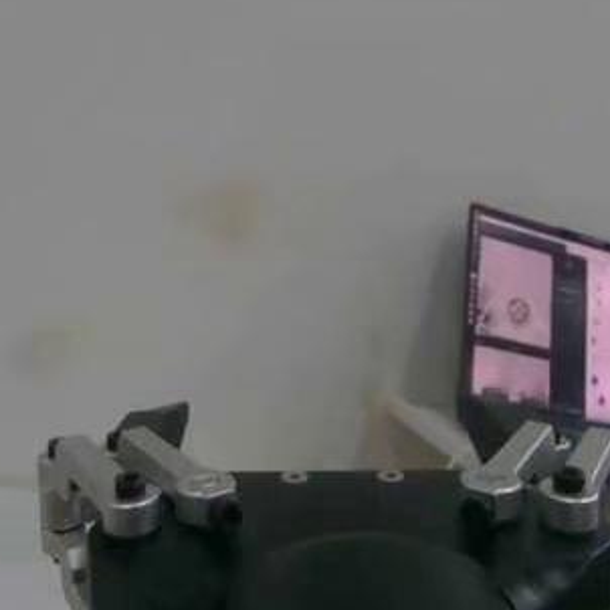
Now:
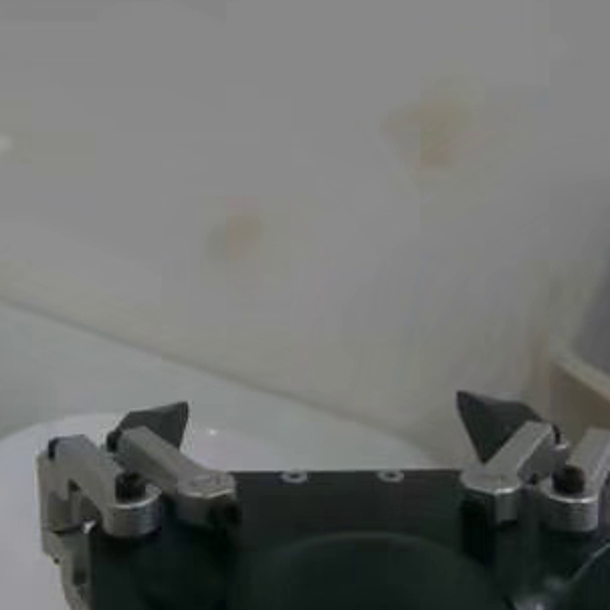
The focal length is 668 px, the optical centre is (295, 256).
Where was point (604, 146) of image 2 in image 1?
[396, 197]
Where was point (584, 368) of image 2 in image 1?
[411, 409]
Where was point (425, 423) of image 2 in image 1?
hidden
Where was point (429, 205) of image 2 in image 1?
[238, 279]
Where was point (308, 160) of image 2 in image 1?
[109, 256]
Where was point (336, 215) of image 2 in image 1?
[147, 305]
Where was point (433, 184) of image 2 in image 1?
[239, 259]
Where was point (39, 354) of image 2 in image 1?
out of view
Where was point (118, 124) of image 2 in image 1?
out of view
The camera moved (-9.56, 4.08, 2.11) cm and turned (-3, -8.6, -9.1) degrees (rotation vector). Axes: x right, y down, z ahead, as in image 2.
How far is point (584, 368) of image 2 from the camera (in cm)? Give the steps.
Match in image 1: (411, 409)
Lens distortion: small
With the camera's turn undone = (411, 409) rotated by (3, 8.6, 9.1) degrees = (491, 402)
Shift in x = 491 - 584 = -93 px
Pixels from centre = 491 - 295 = 196 px
Depth = (focal length * move right - pixels from centre * move ahead) / shift = (668 * (-9.56) - 196 * 2.11) / (-93) = (-6386.08 - 413.56) / (-93) = -6799.64 / (-93) = 73.1 cm
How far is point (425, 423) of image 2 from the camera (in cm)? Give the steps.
Match in image 1: hidden, so can't triangulate
Estimated depth: about 75.5 cm
